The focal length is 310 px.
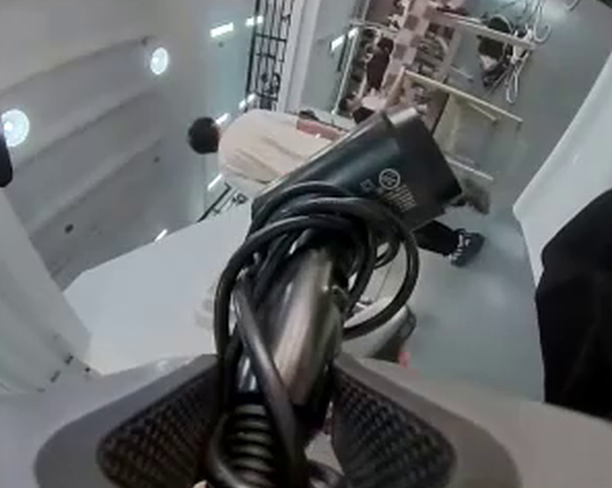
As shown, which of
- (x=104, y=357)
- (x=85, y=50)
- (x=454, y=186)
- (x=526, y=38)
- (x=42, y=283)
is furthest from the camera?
(x=85, y=50)

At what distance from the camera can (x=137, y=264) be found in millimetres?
4086

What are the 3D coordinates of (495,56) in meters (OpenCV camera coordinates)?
(1.311, -1.211, 1.709)

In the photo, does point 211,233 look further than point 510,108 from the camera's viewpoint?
Yes

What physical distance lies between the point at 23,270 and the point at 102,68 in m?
5.10

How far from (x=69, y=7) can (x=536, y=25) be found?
6180 mm

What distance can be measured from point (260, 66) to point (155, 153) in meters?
3.35

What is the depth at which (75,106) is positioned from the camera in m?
4.43

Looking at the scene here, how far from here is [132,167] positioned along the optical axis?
21.401 feet

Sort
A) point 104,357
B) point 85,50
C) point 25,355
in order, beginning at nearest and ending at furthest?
point 25,355, point 104,357, point 85,50

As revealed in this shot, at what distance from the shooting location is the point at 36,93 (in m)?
3.58

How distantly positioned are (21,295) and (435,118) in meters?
2.90

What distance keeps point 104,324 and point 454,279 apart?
3.65 m

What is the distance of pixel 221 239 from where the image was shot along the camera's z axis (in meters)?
4.62

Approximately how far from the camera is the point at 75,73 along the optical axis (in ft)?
13.51

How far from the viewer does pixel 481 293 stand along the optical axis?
1411mm

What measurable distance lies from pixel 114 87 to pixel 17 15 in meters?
2.48

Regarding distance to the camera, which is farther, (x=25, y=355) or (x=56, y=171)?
(x=56, y=171)

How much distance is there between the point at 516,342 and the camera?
1.03m

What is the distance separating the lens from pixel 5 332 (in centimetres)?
178.7

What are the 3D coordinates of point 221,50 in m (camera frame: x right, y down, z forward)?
(-1.810, -4.223, 5.816)

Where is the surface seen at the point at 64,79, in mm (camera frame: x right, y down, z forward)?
(-4167, -2767, 3973)

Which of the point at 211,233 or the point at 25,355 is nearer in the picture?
the point at 25,355
